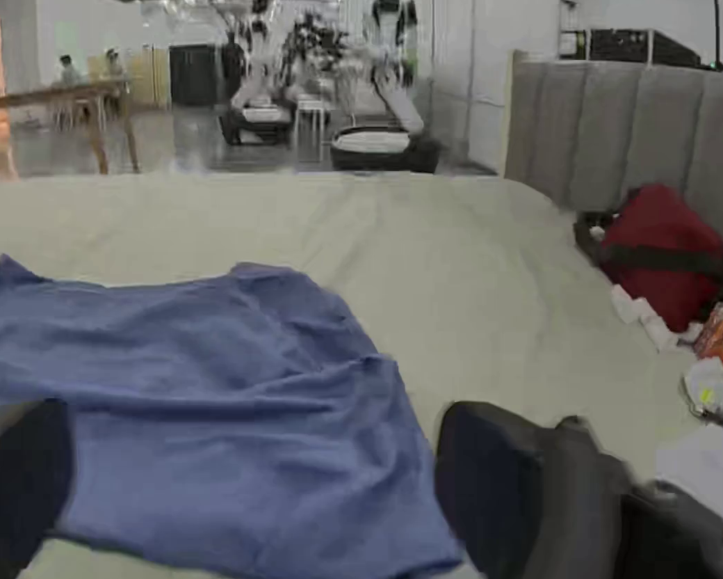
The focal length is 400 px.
The point at (405,0): less than 1000 mm from camera?
Answer:
No
How far is the point at (438,69) beyond the point at (317,300) as seen from the camera (mm)? Leave out the unit.
Answer:
3039
Is the point at (96,448) out past 100 mm from the camera?
Answer:
Yes
If I'm looking through this camera, how far away is the point at (317,435) (mm)? Leave out the unit.
Answer:
283
depth of the point at (265,415)
Measure in mm. Leave out the unit.
Answer:
296
